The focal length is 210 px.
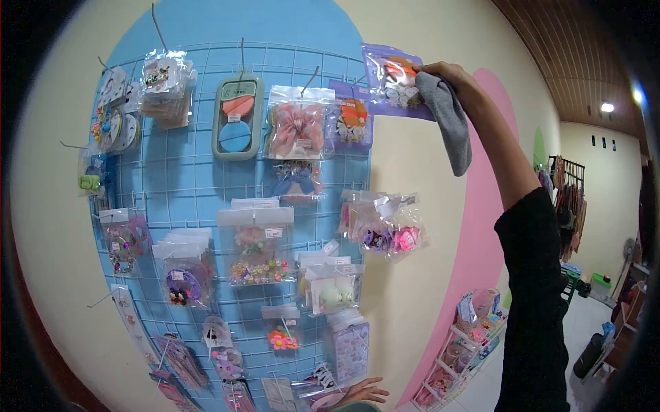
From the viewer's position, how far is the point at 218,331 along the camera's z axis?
0.33 meters

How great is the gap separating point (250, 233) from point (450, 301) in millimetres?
860

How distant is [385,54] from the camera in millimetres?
246

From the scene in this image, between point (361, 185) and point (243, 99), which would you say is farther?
point (361, 185)

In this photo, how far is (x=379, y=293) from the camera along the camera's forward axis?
55.3 centimetres

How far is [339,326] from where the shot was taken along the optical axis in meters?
0.43

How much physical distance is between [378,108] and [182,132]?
331 mm

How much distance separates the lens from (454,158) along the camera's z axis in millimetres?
226

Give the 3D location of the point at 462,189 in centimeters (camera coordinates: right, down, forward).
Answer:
(44.2, -7.9, 61.2)

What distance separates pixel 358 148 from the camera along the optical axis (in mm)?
425

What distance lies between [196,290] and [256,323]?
22.8 centimetres

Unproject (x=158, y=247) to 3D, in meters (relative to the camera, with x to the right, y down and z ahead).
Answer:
(-0.246, 0.049, 0.223)

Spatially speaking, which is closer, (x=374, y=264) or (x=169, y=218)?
(x=169, y=218)

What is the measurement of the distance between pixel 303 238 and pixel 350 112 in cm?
27.0

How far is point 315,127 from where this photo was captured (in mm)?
290

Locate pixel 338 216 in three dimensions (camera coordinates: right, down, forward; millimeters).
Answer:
(14, 6, 447)

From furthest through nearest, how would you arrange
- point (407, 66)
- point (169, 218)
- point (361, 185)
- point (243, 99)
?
point (361, 185)
point (169, 218)
point (243, 99)
point (407, 66)

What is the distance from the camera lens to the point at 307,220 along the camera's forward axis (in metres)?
0.42

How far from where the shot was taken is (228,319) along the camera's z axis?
1.282ft

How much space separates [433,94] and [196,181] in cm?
39.3

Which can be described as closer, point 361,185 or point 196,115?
point 196,115

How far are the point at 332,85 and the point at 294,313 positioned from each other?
0.48 meters

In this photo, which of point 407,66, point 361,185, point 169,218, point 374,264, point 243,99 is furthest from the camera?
point 374,264
